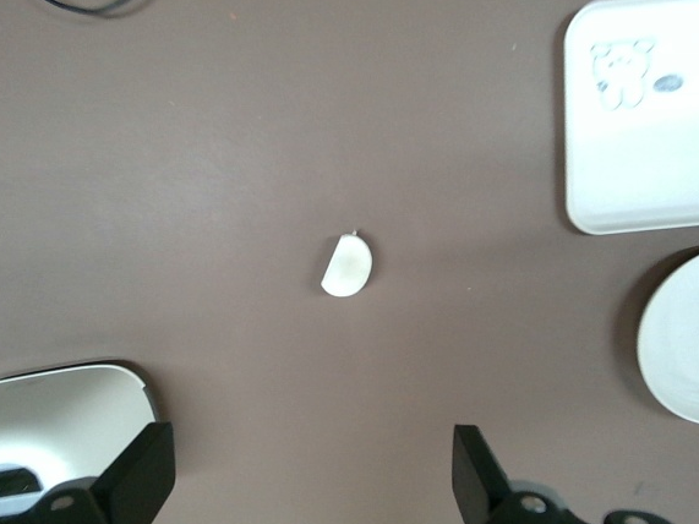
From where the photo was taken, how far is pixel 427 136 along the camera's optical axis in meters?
0.484

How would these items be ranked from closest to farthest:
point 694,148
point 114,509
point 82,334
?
point 114,509 → point 694,148 → point 82,334

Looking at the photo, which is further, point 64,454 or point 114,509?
point 64,454

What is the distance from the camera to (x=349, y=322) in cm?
51.8

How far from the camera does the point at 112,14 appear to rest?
46.8 centimetres

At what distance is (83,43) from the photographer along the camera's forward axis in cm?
47.3

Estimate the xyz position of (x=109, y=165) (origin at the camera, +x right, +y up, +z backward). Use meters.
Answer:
(-0.251, 0.101, -0.493)

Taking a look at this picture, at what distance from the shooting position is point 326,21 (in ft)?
1.531

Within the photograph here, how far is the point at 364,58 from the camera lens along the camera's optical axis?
0.472 m

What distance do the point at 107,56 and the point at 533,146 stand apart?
0.439 metres

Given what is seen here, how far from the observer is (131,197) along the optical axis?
1.634 ft

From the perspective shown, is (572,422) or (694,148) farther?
(572,422)

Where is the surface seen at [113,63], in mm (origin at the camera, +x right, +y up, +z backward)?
(-238, 200, -475)

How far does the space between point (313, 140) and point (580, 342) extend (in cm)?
36.1

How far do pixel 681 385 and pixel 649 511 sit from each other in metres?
0.165

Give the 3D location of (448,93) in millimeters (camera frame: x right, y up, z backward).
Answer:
(99, 168, -477)

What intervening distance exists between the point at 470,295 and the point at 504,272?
0.043 m

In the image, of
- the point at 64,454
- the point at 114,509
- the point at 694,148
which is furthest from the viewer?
the point at 694,148

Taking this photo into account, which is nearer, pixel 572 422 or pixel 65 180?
pixel 65 180

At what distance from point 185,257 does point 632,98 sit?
0.482 m

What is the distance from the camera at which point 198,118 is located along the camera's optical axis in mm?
484

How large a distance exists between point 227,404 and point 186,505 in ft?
0.471

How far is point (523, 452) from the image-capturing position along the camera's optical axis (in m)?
0.541
